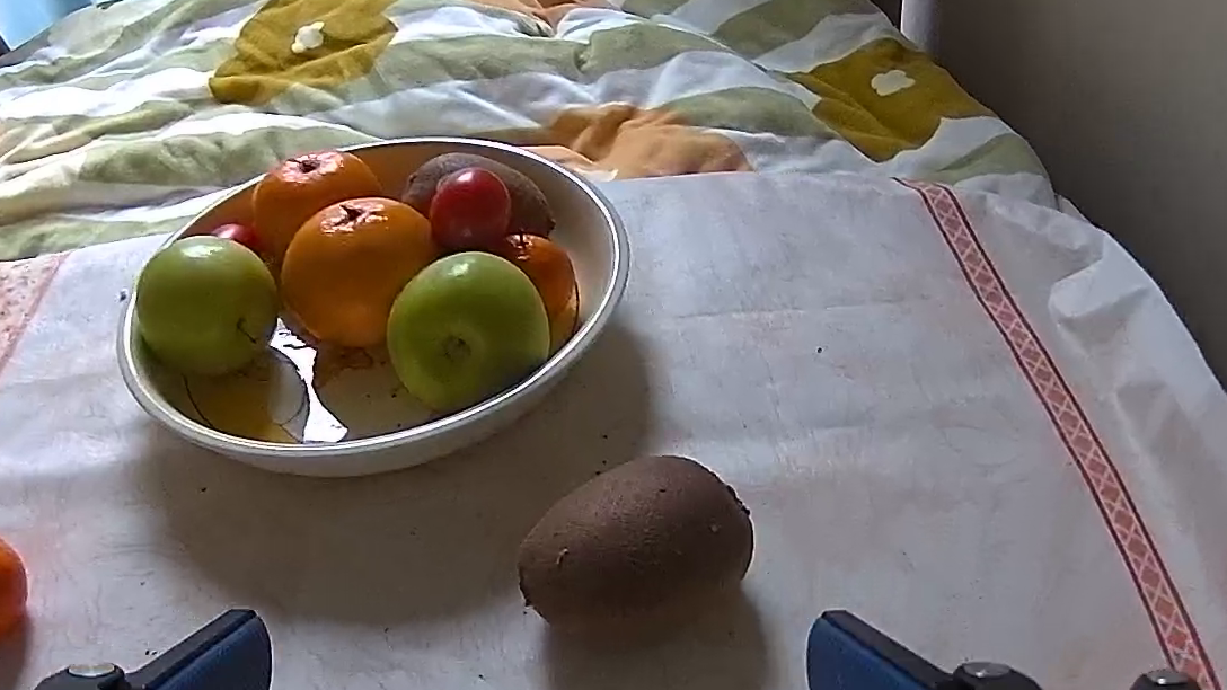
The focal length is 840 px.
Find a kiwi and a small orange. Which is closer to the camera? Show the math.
Kiwi: at (654, 537), depth ≈ 21.5 cm
Small orange: at (353, 257), depth ≈ 28.7 cm
Compare the depths: 21.5 < 28.7
Closer to the camera: kiwi
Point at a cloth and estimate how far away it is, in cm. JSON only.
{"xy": [973, 435], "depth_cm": 27.3}
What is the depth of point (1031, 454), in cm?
26.5
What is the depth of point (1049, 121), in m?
0.902
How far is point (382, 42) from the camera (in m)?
0.877
